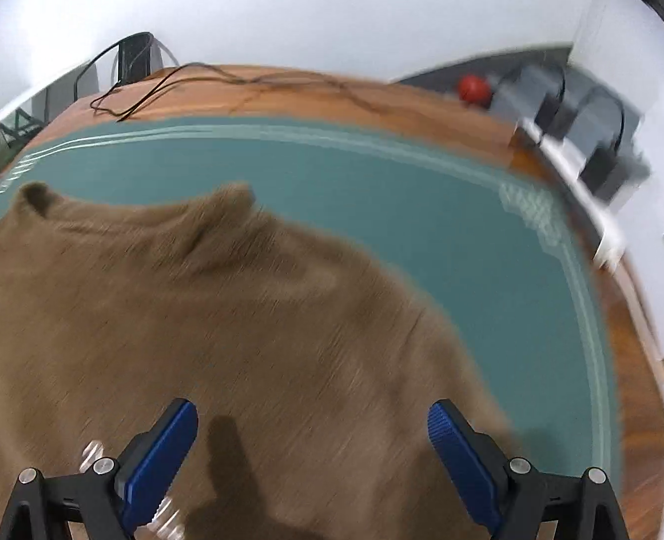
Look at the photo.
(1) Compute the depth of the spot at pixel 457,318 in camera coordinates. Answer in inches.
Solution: 7.2 inches or so.
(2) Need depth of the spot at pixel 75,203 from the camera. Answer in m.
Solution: 0.192 meters, roughly.
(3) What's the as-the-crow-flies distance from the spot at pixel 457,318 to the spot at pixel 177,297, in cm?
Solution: 17.0 centimeters
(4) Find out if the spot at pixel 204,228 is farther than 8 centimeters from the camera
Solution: Yes.
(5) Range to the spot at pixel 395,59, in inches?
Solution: Around 59.6 inches.
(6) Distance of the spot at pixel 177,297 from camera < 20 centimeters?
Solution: Yes.
